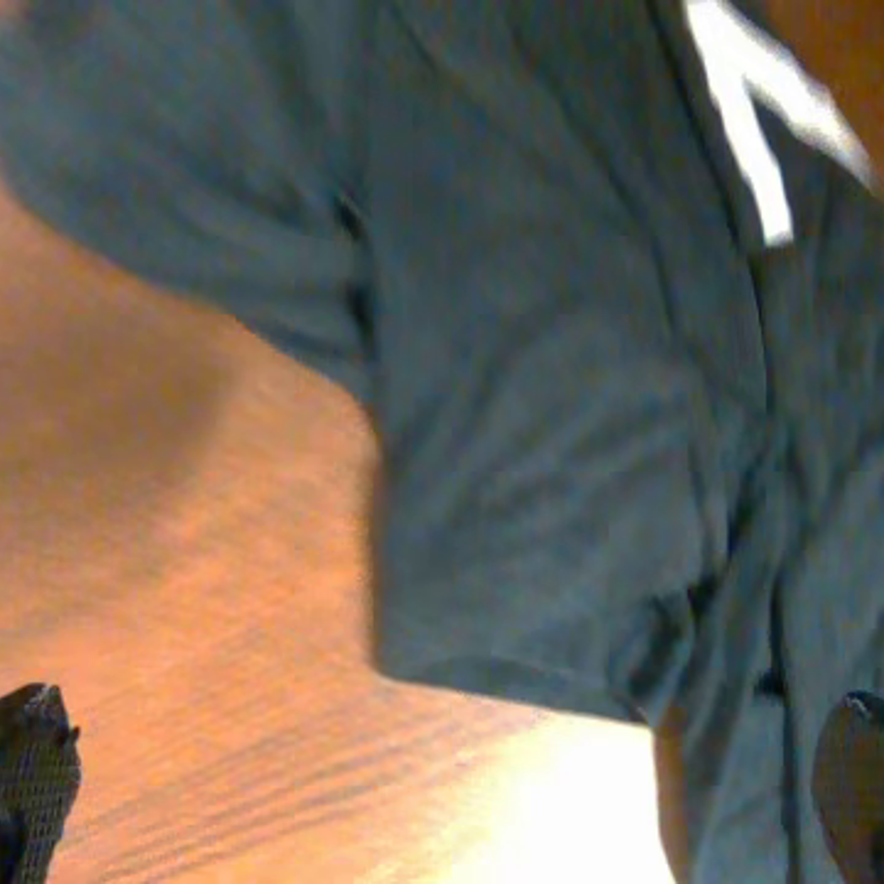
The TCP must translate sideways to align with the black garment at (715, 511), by 8.9 centimeters to the right.
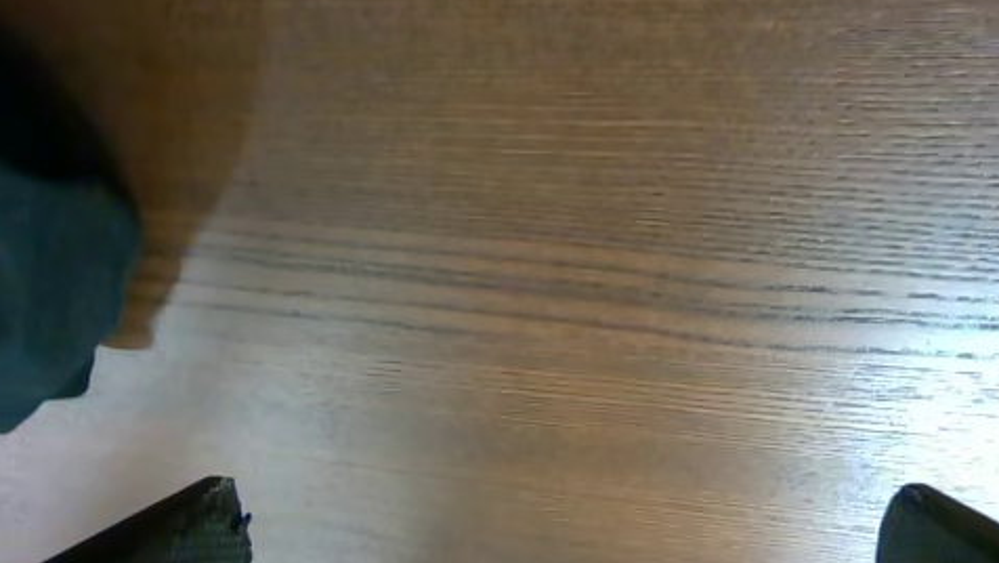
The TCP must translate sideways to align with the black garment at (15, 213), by 16.2 centimeters to the left.
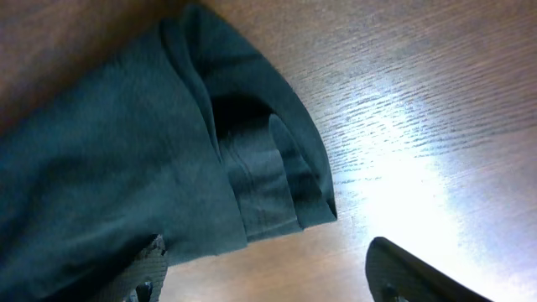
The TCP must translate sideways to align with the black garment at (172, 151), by 5.1 centimeters to the left.
